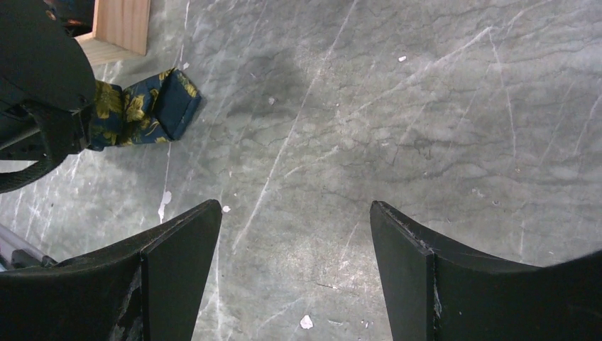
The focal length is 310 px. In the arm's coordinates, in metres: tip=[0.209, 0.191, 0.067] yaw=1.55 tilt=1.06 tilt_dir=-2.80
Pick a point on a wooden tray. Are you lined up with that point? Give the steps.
Wooden tray: at (113, 42)
Spot straight below the gripper: (346, 204)
Error right in the image ≈ -0.223 m
Error up in the image ≈ 0.152 m
Image right, in the arm's axes = (cos(yaw), sin(yaw)) = (cos(1.55), sin(1.55)) = (0.021, 1.000)
Image up, in the arm's axes = (-sin(yaw), cos(yaw)) = (-1.000, 0.021)
Move = error right · image right + error up · image up = -0.223 · (0.021, 1.000) + 0.152 · (-1.000, 0.021) = (-0.157, -0.220) m
New position = tip + move = (0.209, 0.191) + (-0.157, -0.220) = (0.052, -0.029) m
Distance to move = √((-0.157)² + (-0.220)²) = 0.270 m
Lined up (within 0.02 m)? 0.270 ≥ 0.02, so no
